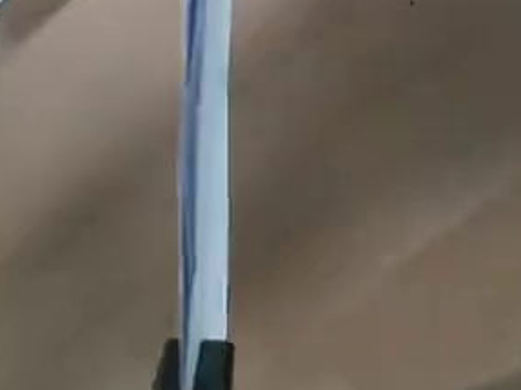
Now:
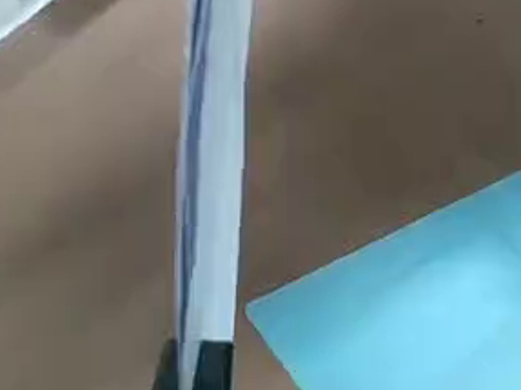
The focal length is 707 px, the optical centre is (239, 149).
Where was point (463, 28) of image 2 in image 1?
[395, 12]
